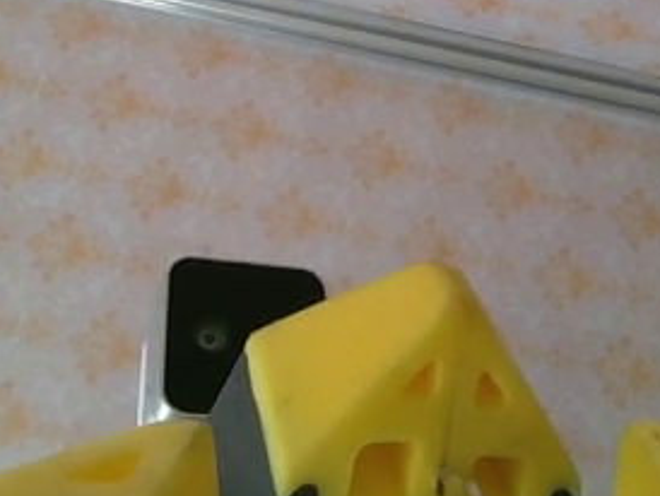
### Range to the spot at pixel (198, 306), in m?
Around 0.234m.

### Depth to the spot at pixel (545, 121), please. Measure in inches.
34.2in, roughly.

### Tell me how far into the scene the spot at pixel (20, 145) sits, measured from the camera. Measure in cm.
Roughly 85.3cm.

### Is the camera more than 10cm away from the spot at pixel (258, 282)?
yes

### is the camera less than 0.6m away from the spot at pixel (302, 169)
no

